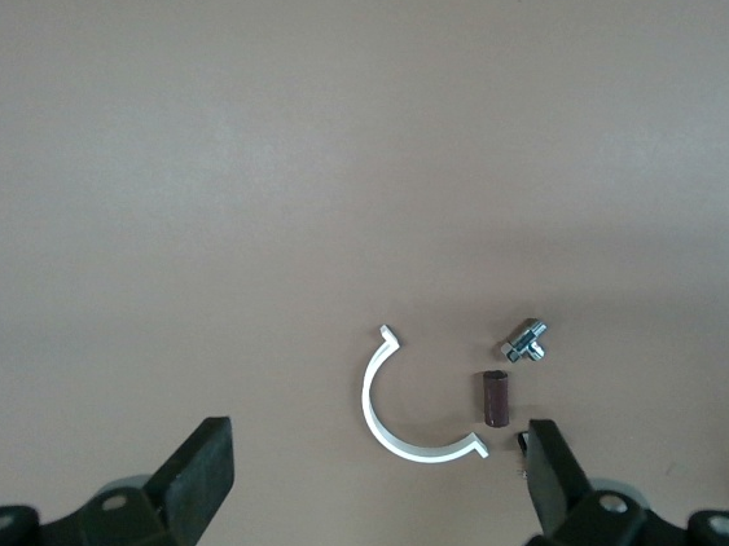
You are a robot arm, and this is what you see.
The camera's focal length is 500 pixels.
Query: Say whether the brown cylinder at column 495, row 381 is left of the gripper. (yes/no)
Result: No.
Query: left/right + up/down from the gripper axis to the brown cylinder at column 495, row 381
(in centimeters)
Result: It's 10.7 centimeters right and 11.9 centimeters down.
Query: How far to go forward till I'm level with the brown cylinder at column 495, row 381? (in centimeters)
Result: Close to 41.3 centimeters.
